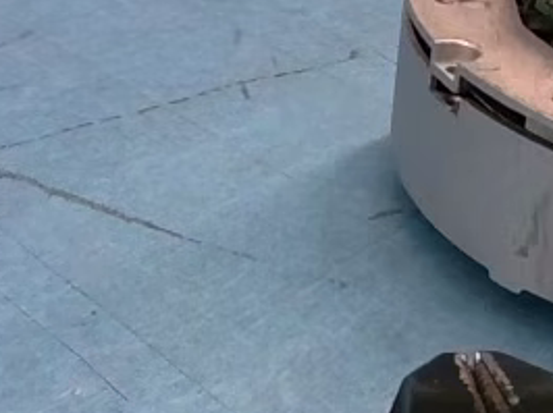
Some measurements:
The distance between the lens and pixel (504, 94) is 116 mm.
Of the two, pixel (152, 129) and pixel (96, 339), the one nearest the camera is pixel (96, 339).
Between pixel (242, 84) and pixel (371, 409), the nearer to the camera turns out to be pixel (371, 409).
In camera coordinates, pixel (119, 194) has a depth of 154 mm.
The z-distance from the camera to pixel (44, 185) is 156 mm.
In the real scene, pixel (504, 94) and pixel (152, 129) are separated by 80 mm, point to point.
